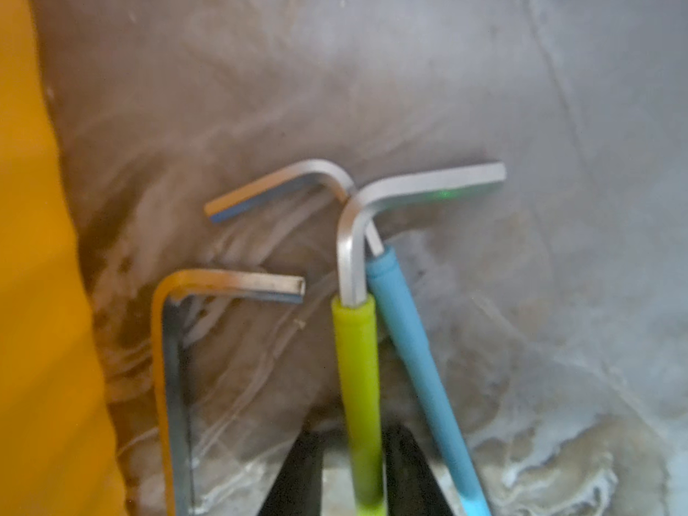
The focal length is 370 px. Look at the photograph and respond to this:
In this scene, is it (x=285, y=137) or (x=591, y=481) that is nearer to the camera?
(x=285, y=137)

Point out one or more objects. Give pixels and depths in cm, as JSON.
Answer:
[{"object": "green hex key", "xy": [359, 367], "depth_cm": 7.7}]

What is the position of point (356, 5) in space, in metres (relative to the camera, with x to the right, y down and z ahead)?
(0.002, -0.039, 0.060)

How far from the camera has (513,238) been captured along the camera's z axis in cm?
7.4

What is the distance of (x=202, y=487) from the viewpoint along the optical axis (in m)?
0.105

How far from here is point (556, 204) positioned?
0.071 meters

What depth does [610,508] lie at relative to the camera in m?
0.104

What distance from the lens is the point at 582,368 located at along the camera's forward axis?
0.086 metres

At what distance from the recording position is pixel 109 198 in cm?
7.4

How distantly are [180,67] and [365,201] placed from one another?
39 millimetres

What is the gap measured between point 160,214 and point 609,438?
0.388 ft

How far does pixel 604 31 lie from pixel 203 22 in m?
0.068

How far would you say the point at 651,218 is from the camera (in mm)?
72

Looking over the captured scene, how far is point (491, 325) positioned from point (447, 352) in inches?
0.45

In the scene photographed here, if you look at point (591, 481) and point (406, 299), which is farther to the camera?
point (591, 481)

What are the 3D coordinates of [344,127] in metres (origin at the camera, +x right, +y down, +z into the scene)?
(0.000, -0.022, 0.067)

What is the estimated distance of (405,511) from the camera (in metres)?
0.071

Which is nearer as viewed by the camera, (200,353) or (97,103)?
(97,103)
